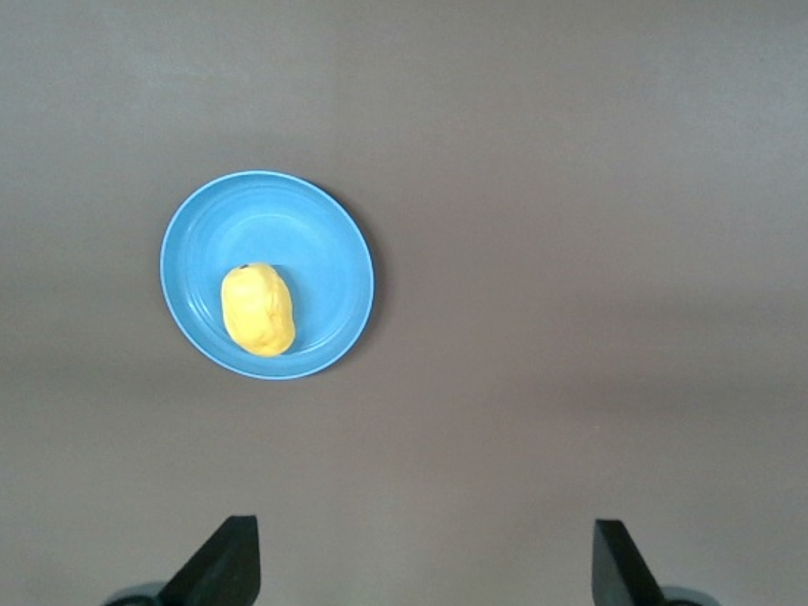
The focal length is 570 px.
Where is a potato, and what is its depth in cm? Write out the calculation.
Pixel: (260, 309)
Edges: (251, 264), (264, 357)
Size in the image = √((264 - 251)² + (357 - 264)²) = 94 px
Real size ≈ 8.8 cm
Distance from the camera = focal length × real size / size in the image = 570 × 8.8 / 94 = 53.4 cm
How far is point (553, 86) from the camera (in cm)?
51.0
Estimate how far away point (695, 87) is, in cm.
51.3
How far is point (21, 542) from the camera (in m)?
0.622
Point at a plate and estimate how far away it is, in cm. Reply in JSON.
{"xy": [326, 250], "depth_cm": 54.1}
